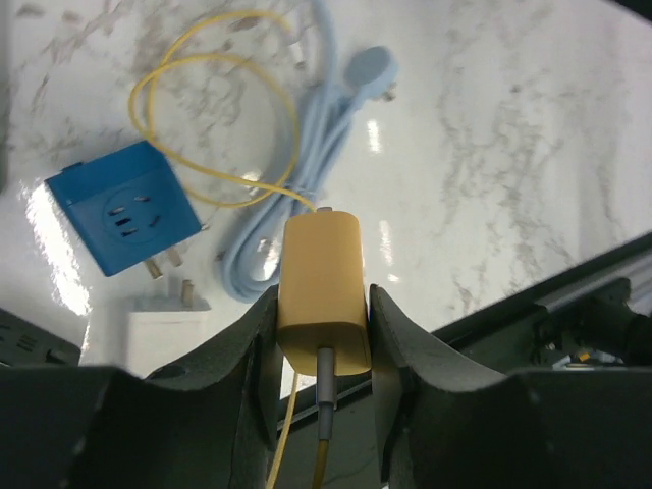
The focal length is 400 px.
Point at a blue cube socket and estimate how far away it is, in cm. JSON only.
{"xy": [123, 199], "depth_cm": 21.2}
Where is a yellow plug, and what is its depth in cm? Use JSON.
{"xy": [322, 305], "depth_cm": 11.8}
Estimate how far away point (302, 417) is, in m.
0.367
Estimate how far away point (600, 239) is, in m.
0.532
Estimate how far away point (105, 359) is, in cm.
27.8
